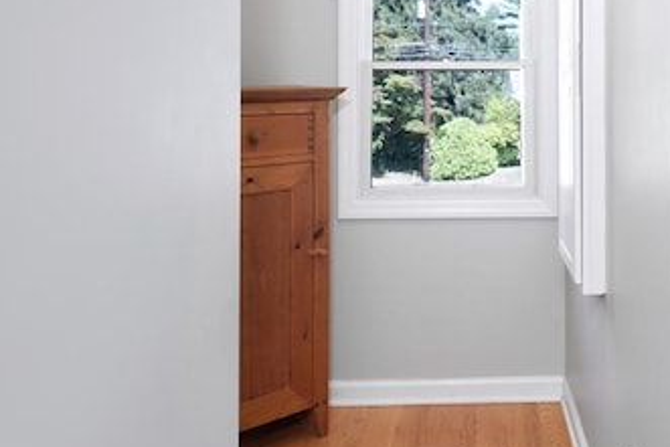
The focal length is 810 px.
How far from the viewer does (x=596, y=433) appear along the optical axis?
244 cm

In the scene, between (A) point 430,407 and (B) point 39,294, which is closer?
(B) point 39,294

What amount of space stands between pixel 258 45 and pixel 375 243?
0.96 meters

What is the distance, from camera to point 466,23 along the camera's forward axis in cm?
344

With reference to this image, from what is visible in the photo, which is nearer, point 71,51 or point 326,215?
point 71,51

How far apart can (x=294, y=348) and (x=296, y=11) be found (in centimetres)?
138

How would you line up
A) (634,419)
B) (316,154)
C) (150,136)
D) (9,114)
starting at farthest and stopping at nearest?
(316,154) > (634,419) > (150,136) > (9,114)

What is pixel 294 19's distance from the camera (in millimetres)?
3367

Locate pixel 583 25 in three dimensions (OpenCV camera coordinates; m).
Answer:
(0.70, -0.56, 2.21)

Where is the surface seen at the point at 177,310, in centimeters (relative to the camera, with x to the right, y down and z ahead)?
(-20, 11, 106)

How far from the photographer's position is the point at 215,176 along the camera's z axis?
1200 mm

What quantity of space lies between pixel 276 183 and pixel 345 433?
102 centimetres

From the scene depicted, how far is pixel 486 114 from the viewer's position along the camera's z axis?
346 cm

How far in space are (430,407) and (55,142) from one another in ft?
9.44

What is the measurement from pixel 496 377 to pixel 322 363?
31.8 inches

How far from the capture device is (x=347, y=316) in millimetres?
3452

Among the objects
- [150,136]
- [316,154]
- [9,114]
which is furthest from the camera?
[316,154]

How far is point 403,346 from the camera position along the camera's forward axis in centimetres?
344

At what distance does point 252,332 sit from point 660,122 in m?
1.75

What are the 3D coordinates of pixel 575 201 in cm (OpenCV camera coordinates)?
(72, -7, 235)

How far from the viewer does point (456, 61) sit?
3441 mm

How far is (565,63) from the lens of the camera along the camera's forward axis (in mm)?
2766

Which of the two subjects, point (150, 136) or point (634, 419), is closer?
point (150, 136)
